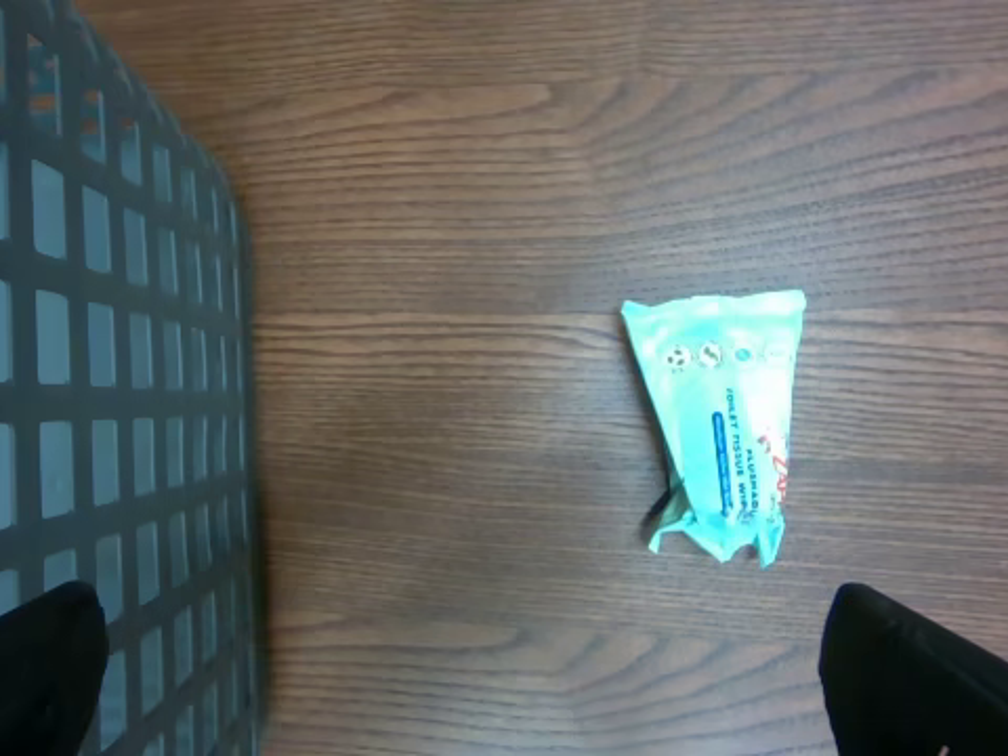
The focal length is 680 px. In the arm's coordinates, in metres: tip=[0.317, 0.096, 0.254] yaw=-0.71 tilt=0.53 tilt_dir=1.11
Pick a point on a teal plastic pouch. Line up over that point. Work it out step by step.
Teal plastic pouch: pixel (712, 343)
Going straight down, the gripper lands at: (524, 476)
Error right in the image ≈ 0.091 m
Error up in the image ≈ 0.066 m
Image right, in the arm's axes = (cos(yaw), sin(yaw)) = (cos(-0.71), sin(-0.71)) = (0.758, -0.652)
Image up, in the arm's axes = (-sin(yaw), cos(yaw)) = (0.652, 0.758)
Move = error right × image right + error up × image up = 0.091 × (0.758, -0.652) + 0.066 × (0.652, 0.758) = (0.112, -0.009) m
Target = tip + move = (0.317, 0.096) + (0.112, -0.009) = (0.429, 0.087) m
Distance to move = √(0.112² + (-0.009)²) = 0.112 m
Already lined up (within 0.02 m)? 0.112 ≥ 0.02, so no
